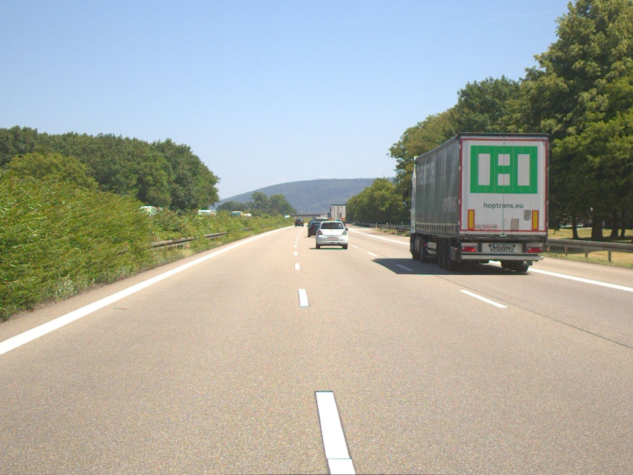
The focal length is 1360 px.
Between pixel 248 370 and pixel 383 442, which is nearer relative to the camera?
pixel 383 442

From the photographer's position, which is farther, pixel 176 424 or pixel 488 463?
pixel 176 424

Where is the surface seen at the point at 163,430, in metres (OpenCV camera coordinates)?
(-1.11, 1.39, 9.85)

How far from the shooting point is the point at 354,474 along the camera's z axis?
817cm

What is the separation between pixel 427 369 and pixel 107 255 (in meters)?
16.9

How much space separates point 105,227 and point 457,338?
1376 cm

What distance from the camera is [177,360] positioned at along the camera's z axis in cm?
1464

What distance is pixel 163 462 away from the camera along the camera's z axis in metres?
8.51

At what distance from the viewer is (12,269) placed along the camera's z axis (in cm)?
2053

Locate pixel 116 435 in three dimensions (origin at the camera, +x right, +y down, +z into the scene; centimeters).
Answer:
(-142, 140, 966)

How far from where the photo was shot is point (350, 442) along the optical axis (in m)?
9.36

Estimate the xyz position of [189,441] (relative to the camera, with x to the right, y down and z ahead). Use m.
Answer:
(-0.88, 1.40, 9.41)

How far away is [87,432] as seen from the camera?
975 centimetres

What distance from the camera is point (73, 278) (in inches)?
1041

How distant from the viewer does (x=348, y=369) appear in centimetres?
1385

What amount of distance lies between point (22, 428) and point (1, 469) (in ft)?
5.34

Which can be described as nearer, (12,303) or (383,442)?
(383,442)

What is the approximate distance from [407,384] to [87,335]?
627 centimetres

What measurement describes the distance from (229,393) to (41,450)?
125 inches

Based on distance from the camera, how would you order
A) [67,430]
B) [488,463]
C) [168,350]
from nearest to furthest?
[488,463]
[67,430]
[168,350]

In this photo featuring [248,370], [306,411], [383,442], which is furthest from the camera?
[248,370]

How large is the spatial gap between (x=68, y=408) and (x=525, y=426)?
3662 millimetres

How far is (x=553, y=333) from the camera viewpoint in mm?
18351
